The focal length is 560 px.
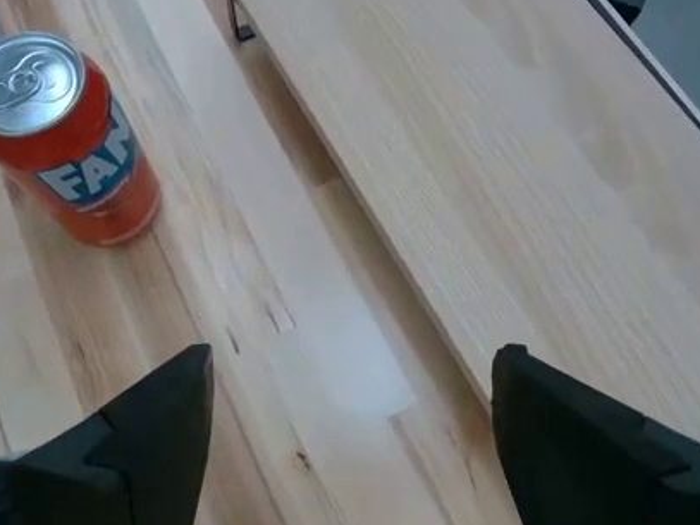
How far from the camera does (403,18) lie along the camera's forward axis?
0.359m

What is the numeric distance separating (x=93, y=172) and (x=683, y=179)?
1.054 ft

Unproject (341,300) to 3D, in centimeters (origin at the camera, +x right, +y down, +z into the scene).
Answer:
(-0.6, 2.3, 33.7)

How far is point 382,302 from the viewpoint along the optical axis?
0.338 m

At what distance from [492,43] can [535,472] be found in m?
0.323

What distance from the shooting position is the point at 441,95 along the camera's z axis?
1.120 ft

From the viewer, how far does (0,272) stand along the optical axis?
1.072 feet

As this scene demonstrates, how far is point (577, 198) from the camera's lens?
324 mm

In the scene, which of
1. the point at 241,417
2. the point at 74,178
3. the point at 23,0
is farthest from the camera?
the point at 23,0

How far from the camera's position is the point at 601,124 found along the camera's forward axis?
1.124 ft

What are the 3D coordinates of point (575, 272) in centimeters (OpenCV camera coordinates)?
(12.0, 0.6, 30.8)

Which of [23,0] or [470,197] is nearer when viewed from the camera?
[470,197]

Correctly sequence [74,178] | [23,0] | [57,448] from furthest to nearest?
1. [23,0]
2. [74,178]
3. [57,448]

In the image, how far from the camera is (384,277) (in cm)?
34.3

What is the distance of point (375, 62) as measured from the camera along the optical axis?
0.346 m

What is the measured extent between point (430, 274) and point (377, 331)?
2.07 inches

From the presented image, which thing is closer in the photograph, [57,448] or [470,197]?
[57,448]

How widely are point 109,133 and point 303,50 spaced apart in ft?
0.461

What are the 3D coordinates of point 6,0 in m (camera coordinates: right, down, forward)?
(-0.257, -0.196, 0.398)

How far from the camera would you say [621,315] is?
301 mm

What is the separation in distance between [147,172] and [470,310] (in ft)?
0.645

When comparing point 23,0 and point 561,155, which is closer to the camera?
point 561,155

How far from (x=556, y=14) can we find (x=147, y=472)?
0.387 metres
